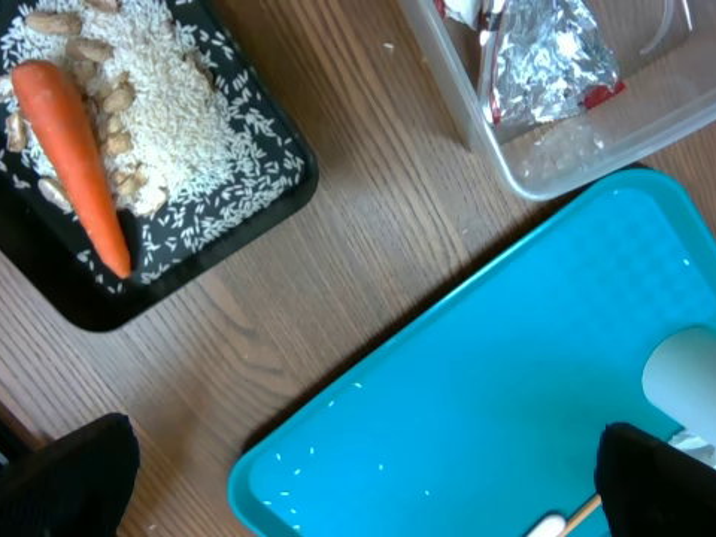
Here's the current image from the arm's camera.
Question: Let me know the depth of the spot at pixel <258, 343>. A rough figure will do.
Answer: Looks like 36 centimeters.

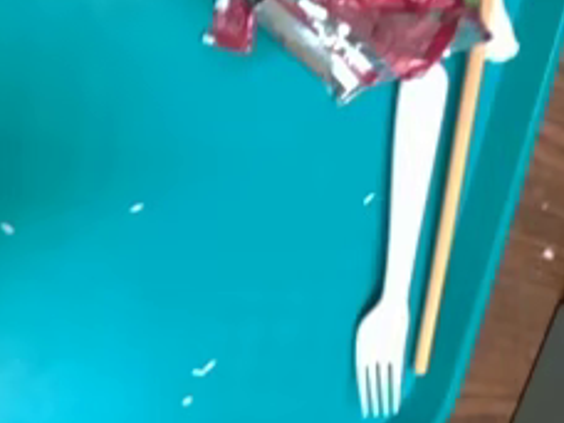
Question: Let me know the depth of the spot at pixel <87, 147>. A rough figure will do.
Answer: Looks like 30 centimeters.

